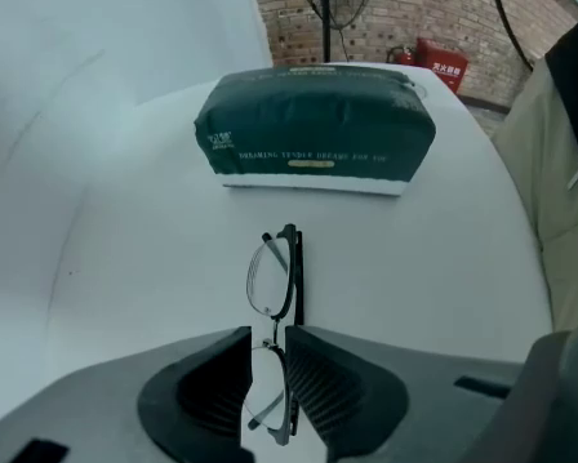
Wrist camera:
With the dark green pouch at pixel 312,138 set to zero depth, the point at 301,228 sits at four centimetres.
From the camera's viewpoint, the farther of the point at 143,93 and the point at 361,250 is the point at 143,93.
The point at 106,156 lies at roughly twenty-five centimetres from the camera.
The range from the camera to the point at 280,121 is thirteen centimetres.
